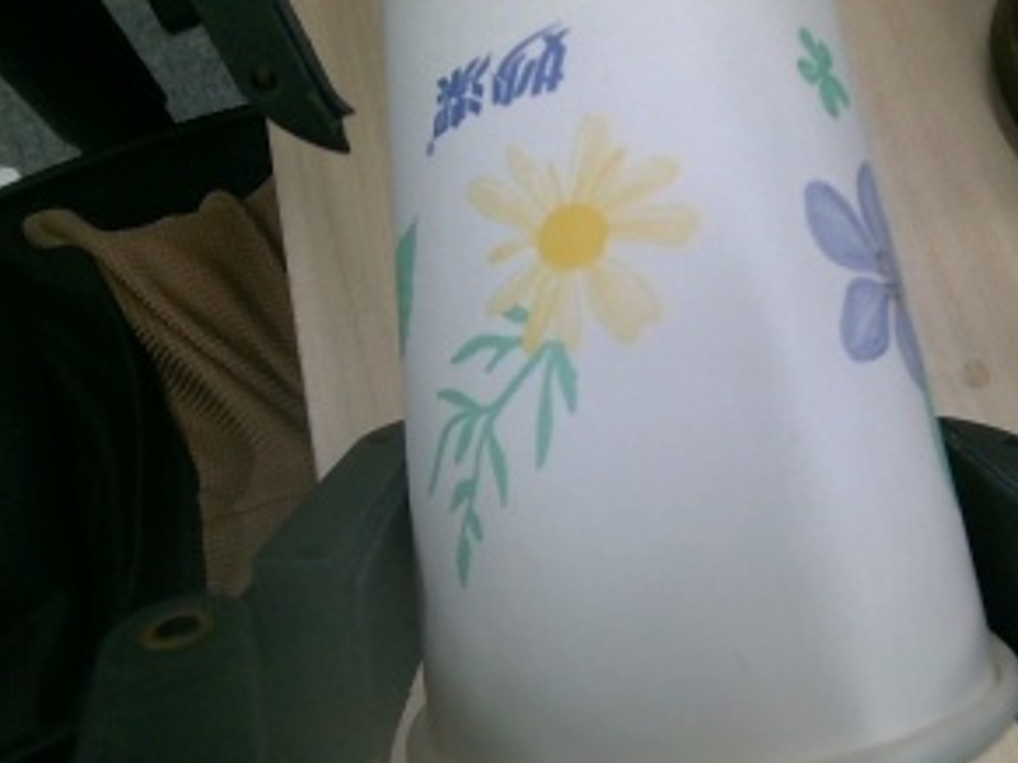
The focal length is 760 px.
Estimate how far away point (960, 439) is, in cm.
8.2
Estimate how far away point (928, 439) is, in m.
0.06
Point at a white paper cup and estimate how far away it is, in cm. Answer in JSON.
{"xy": [718, 663], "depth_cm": 5.0}
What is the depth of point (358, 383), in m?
0.18
